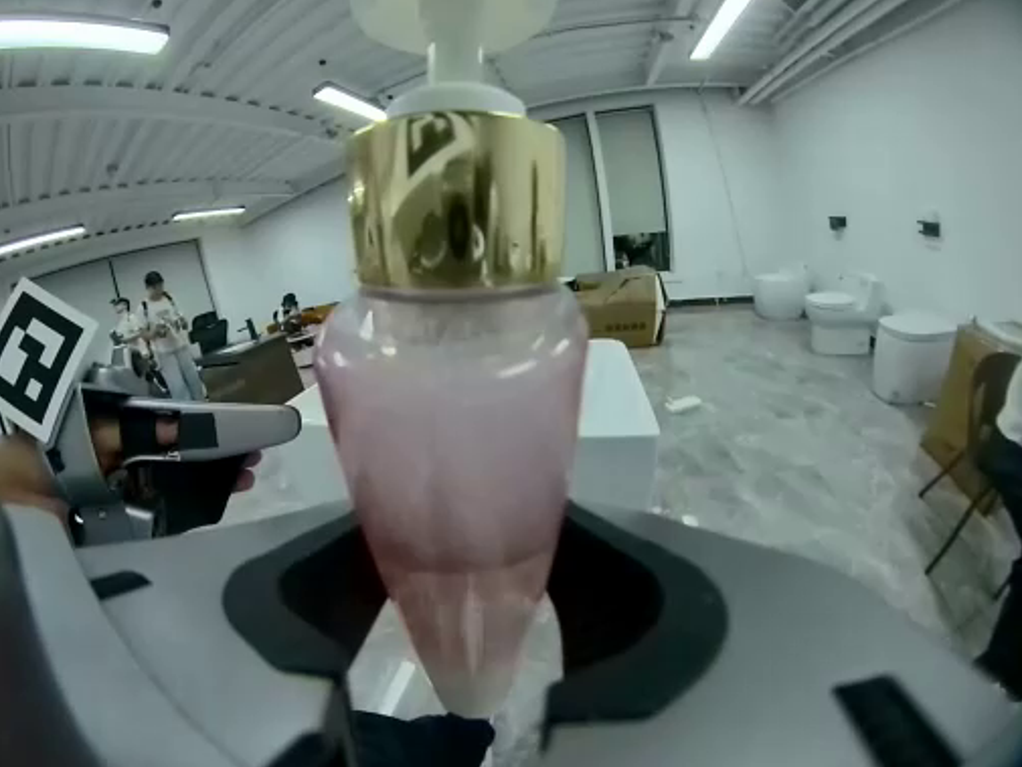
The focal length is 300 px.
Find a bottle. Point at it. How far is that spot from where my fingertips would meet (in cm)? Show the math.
Where the fingertips would meet: at (449, 491), depth: about 10.7 cm
Bottle: at (452, 365), depth: about 6.1 cm
Forward = object depth - fingertip depth = 6.1 - 10.7 = -4.6 cm
Right of the fingertips: about 0.4 cm
Down from the fingertips: about -5.0 cm
Total distance = sqrt(forward^2 + right^2 + down^2) = sqrt((-4.6)^2 + 0.4^2 + (-5.0)^2) = 6.8 cm
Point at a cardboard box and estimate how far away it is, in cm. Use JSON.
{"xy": [622, 304], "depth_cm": 247.2}
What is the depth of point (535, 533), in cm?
6.9
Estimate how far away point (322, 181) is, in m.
4.573
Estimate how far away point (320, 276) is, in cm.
544.0
